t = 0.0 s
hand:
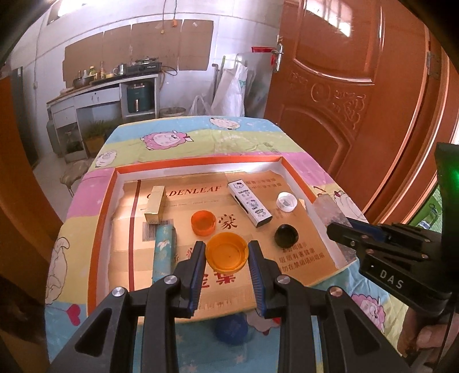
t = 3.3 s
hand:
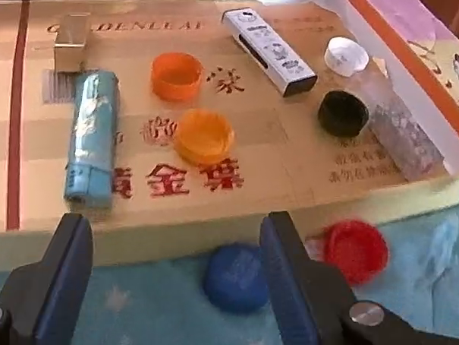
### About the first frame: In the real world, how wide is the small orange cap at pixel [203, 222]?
Roughly 3.1 centimetres.

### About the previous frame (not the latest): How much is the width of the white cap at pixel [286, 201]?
It measures about 3.2 centimetres.

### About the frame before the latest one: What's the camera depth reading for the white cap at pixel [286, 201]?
Depth: 25.0 centimetres.

